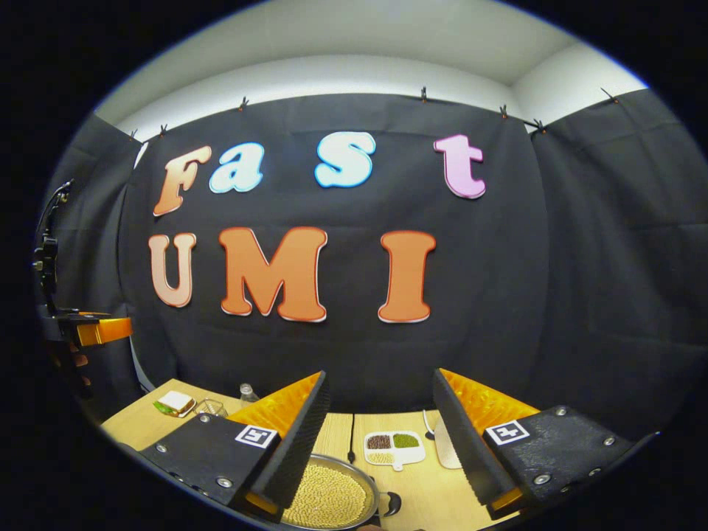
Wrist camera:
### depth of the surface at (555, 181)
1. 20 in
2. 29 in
1

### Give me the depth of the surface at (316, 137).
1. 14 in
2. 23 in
2

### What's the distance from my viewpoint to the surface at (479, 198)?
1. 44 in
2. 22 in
2

